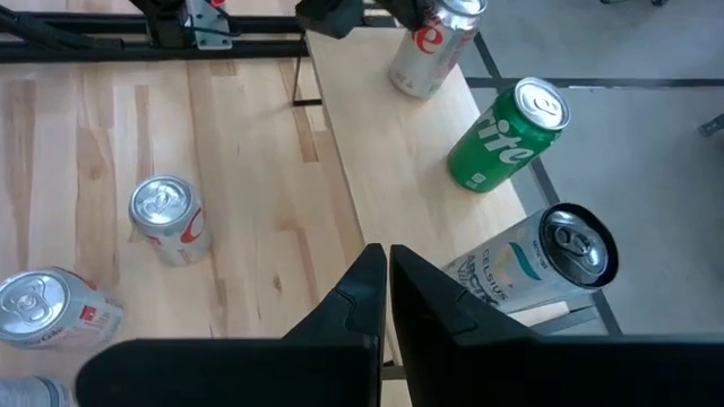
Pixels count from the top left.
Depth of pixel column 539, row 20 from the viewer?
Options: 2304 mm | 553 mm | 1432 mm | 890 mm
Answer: 2304 mm
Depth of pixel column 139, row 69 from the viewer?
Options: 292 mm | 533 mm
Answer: 533 mm
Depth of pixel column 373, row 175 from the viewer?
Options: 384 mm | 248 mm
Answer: 384 mm
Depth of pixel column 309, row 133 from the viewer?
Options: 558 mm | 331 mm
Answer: 558 mm
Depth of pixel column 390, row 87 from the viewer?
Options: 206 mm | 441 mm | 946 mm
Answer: 441 mm
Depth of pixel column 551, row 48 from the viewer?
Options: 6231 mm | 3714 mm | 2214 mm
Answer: 2214 mm
